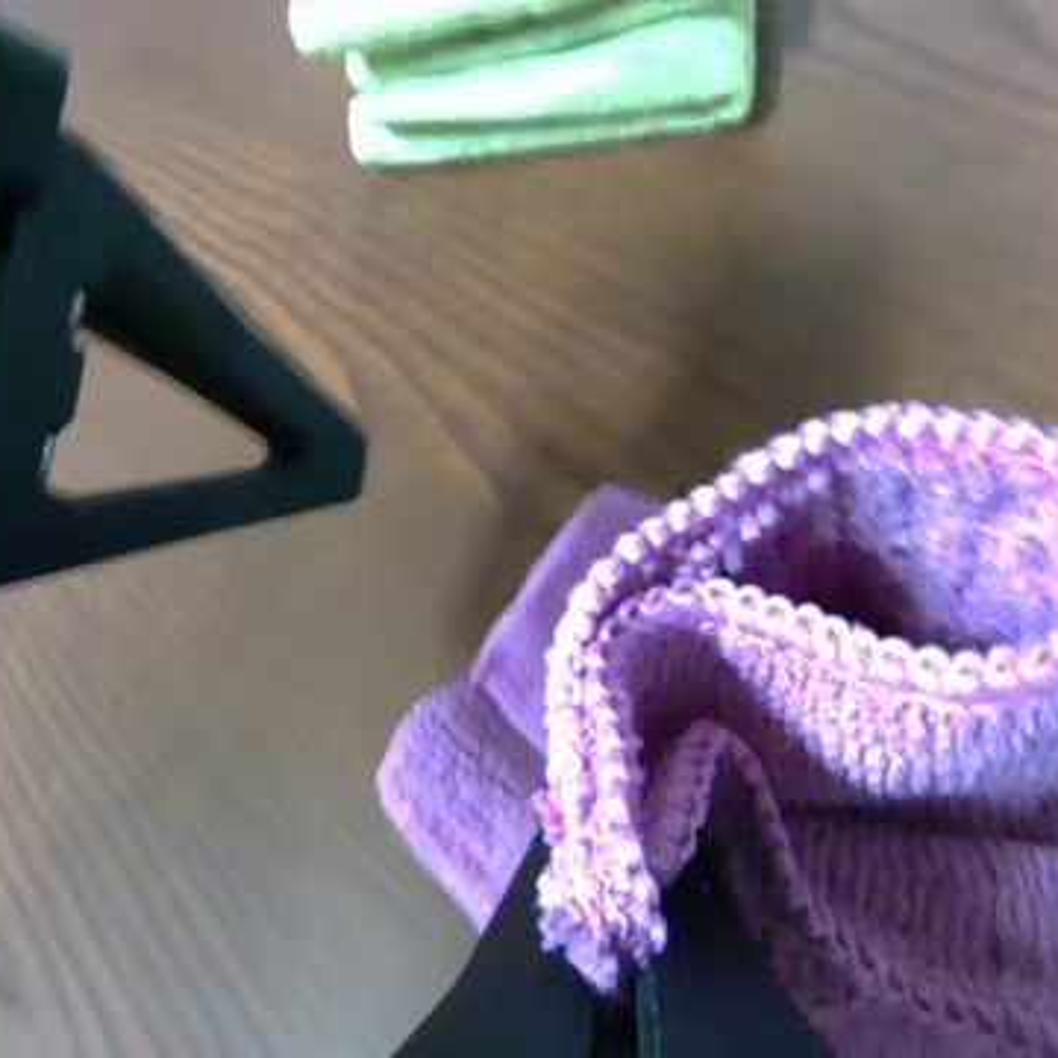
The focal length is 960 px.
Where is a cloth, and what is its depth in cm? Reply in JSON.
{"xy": [492, 77], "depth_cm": 33.6}
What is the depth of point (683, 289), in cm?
30.1
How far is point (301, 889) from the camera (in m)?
0.238
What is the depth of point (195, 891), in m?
0.246
